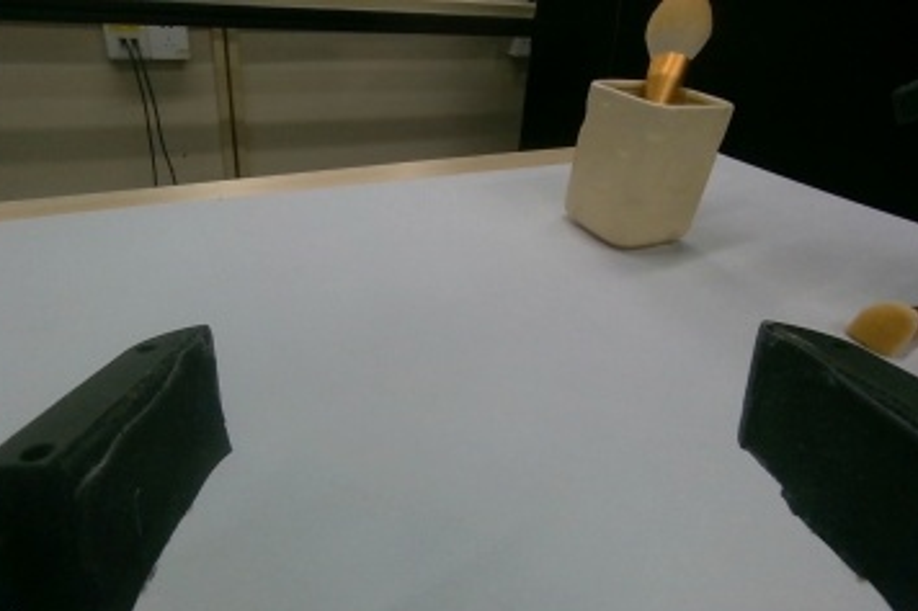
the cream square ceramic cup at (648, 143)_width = 9.7 cm
